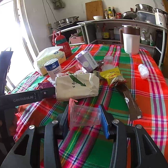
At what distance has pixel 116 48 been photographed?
1.211ft

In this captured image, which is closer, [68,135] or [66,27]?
[68,135]

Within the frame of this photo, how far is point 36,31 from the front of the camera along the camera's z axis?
920mm

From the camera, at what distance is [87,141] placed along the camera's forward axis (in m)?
0.102

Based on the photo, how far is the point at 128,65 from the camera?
23.0cm

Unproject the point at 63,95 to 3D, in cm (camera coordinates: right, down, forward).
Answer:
(-3.9, 2.1, 14.7)

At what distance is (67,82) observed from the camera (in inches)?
6.17

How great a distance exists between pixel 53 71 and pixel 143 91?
0.250 metres

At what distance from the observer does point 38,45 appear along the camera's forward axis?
3.488 feet

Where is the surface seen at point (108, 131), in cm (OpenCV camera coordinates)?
(2.3, 4.5, 6.4)

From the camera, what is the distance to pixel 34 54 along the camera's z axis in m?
1.114

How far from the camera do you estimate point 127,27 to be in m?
0.232

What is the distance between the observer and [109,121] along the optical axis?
2.96 inches

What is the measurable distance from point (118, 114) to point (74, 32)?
1296 mm

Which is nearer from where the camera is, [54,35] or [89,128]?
[89,128]

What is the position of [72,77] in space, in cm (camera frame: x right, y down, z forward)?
(-2.3, -1.2, 16.0)

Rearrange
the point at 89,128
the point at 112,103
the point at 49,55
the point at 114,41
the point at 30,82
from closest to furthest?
the point at 89,128 < the point at 112,103 < the point at 30,82 < the point at 49,55 < the point at 114,41

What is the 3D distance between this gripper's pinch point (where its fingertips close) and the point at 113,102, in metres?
0.060

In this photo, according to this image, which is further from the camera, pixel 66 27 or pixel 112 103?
pixel 66 27

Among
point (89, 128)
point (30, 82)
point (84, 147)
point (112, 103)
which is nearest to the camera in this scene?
point (84, 147)

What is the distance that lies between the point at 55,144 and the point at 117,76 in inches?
6.37

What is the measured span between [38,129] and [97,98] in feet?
0.417

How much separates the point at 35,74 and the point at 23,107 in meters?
0.193

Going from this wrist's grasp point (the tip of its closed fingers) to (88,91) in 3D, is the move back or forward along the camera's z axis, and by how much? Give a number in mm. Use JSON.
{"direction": "forward", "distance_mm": 24}

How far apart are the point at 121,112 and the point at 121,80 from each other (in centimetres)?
7.0

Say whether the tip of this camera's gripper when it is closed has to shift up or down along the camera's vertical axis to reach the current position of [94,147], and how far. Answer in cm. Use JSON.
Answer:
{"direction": "down", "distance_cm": 5.4}

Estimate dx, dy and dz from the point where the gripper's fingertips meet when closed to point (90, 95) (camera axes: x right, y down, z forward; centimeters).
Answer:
(1.0, -1.8, 2.6)
